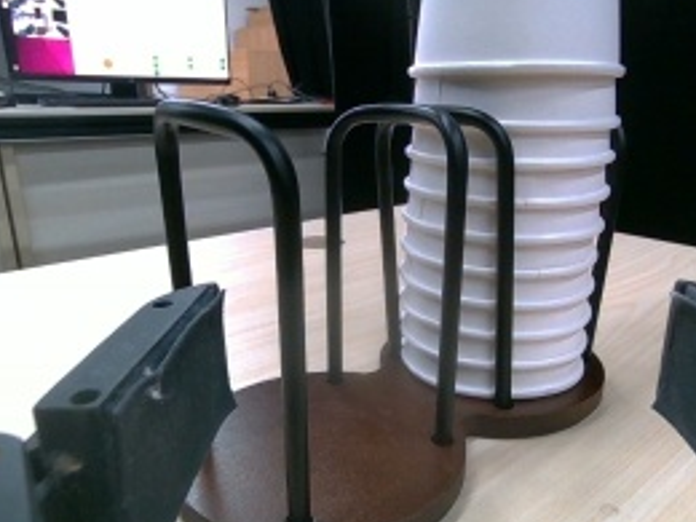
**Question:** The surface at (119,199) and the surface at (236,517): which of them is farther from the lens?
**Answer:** It's the surface at (119,199).

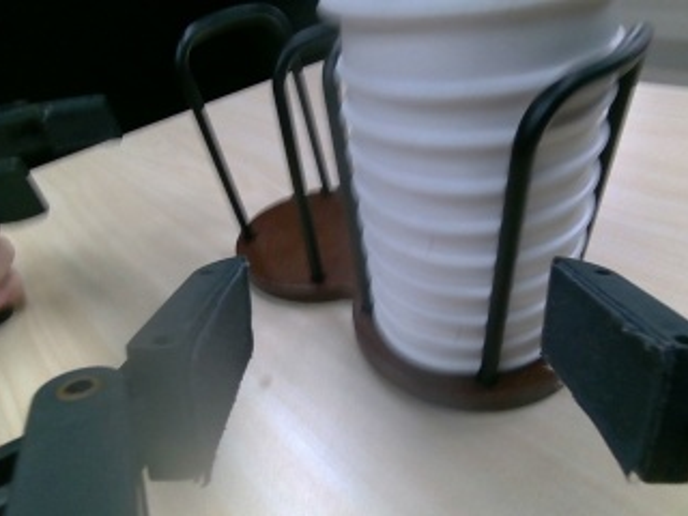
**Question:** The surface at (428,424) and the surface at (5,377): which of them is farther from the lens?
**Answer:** It's the surface at (5,377).

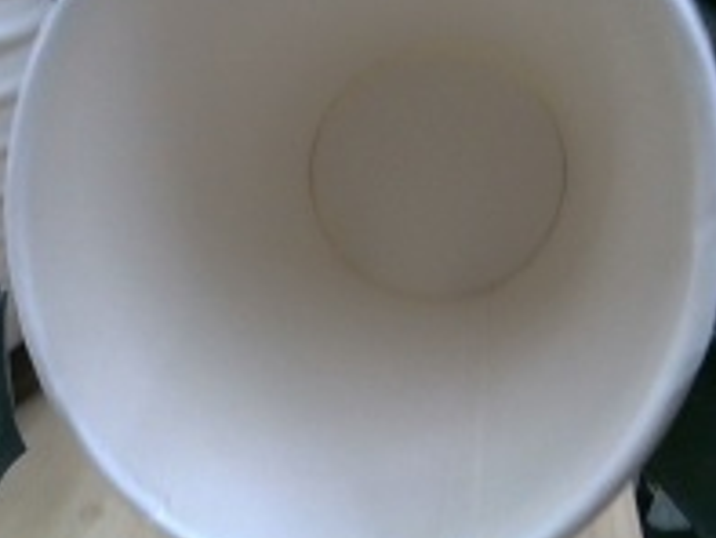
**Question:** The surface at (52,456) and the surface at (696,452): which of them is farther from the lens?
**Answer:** It's the surface at (52,456).

